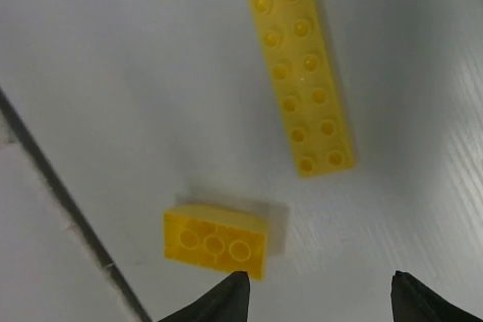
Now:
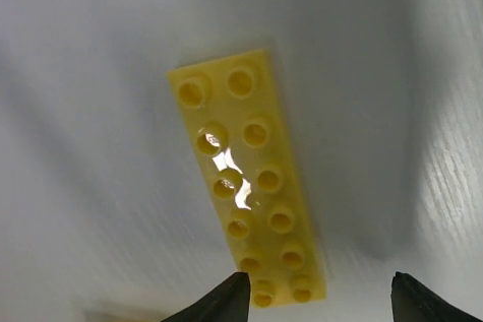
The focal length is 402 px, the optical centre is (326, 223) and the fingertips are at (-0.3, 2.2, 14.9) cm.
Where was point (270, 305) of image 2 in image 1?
[311, 170]
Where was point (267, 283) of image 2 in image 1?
[310, 152]
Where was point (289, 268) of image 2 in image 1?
[326, 137]
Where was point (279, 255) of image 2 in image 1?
[318, 127]
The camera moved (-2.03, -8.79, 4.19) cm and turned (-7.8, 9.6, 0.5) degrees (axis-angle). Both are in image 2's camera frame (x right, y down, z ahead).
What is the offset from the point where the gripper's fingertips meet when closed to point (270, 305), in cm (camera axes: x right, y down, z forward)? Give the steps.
In image 1: (311, 170)
Lens distortion: small
Corrected for the turn = (311, 170) rotated by (7.8, -9.6, -0.5) degrees = (240, 112)
Parallax in y = 112 − 305 = -193 px
Pixels from centre = 112 − 223 = -111 px
Depth = (focal length × move down − pixels from centre × move ahead) ÷ parallax = (402 × (-8.79) − (-111) × 4.19) ÷ (-193) = (-3533.58 − (-465.09)) ÷ (-193) = -3068.49 ÷ (-193) = 15.9 cm
Right of the camera = (x − centre x) × depth ÷ focal length = (270 − 326) × 15.9 ÷ 402 = -2.2 cm
Down from the camera = (y − centre y) × depth ÷ focal length = (305 − 223) × 15.9 ÷ 402 = 3.2 cm
From the fingertips = (right, down, depth) − fingertips = (-2.2, 3.2, 15.9) − (-0.3, 2.2, 14.9) = (-1.9, 1.0, 1.0) cm
If I closed now, would that point be between the fingertips? maybe
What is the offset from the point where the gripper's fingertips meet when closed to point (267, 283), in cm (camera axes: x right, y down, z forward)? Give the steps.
In image 1: (310, 152)
Lens distortion: small
Corrected for the turn = (310, 152) rotated by (7.8, -9.6, -0.5) degrees = (239, 92)
Parallax in y = 92 − 283 = -191 px
Pixels from centre = 92 − 223 = -131 px
Depth = (focal length × move down − pixels from centre × move ahead) ÷ parallax = (402 × (-8.79) − (-131) × 4.19) ÷ (-191) = (-3533.58 − (-548.89)) ÷ (-191) = -2984.69 ÷ (-191) = 15.6 cm
Right of the camera = (x − centre x) × depth ÷ focal length = (267 − 326) × 15.6 ÷ 402 = -2.3 cm
Down from the camera = (y − centre y) × depth ÷ focal length = (283 − 223) × 15.6 ÷ 402 = 2.3 cm
From the fingertips = (right, down, depth) − fingertips = (-2.3, 2.3, 15.6) − (-0.3, 2.2, 14.9) = (-2.0, 0.1, 0.7) cm
If I closed now, would that point be between the fingertips? maybe
